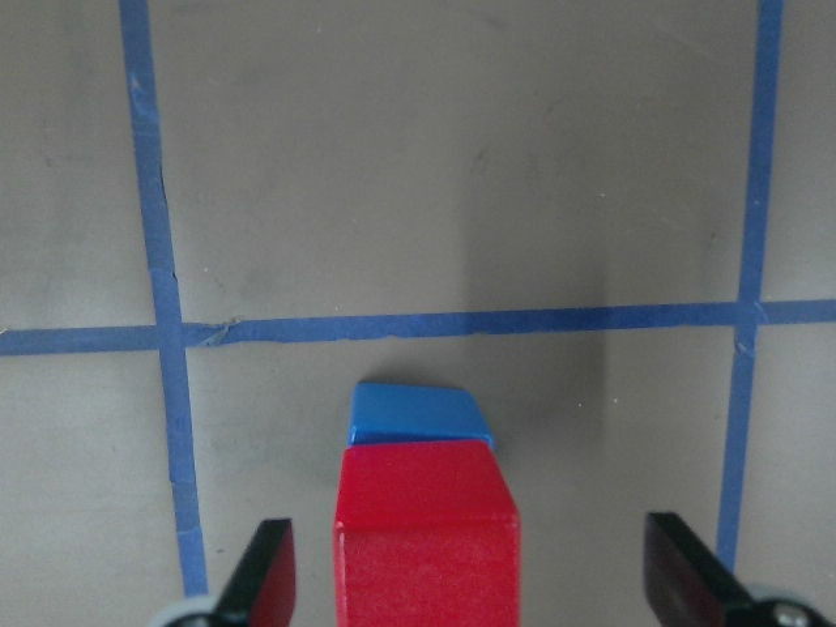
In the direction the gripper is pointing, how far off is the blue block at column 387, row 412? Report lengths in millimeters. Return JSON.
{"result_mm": 59}
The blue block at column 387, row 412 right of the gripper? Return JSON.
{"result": false}
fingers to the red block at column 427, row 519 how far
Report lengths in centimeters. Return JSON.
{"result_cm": 1.1}
